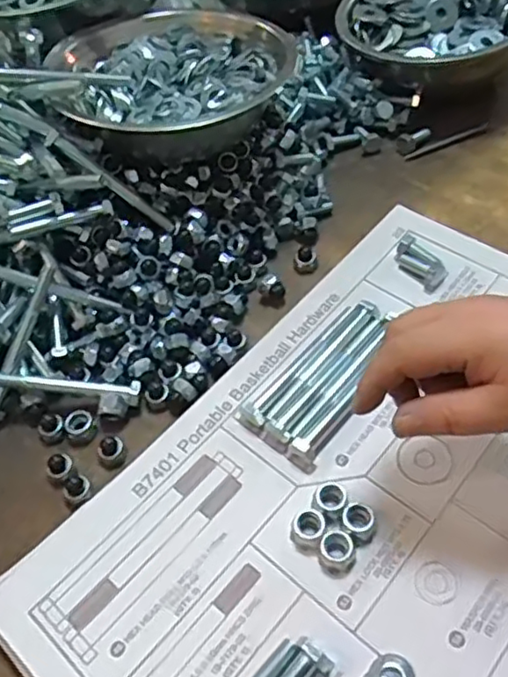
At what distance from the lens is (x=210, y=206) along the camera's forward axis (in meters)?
0.481

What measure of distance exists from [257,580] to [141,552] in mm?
64

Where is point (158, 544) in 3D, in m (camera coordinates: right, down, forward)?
(-0.052, 0.112, 0.367)

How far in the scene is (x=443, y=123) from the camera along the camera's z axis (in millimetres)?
571

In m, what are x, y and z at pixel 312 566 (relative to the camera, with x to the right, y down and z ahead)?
(0.030, 0.118, 0.351)

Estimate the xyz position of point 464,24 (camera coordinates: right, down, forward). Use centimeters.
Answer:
(19.1, -28.5, 58.3)

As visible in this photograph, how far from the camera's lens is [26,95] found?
460 millimetres

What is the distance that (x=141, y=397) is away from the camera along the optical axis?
17.01 inches

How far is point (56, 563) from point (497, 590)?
9.00 inches

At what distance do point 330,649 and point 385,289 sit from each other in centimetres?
23.2

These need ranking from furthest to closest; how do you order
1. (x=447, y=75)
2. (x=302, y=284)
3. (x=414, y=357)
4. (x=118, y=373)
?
(x=447, y=75) > (x=302, y=284) > (x=118, y=373) > (x=414, y=357)

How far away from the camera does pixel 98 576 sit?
1.177 ft

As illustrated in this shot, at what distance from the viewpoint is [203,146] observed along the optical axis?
480 mm

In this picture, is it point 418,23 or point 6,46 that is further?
point 418,23

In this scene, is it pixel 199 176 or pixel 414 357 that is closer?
pixel 414 357

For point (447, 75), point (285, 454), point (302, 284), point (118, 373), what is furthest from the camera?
point (447, 75)

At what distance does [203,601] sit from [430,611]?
0.371 feet

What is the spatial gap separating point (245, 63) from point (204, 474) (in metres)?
0.332

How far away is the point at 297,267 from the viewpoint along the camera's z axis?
49.1 cm

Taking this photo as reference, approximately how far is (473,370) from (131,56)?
38.0 centimetres

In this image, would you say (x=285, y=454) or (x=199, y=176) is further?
(x=199, y=176)

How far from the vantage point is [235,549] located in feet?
1.189

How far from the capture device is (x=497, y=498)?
0.363 metres
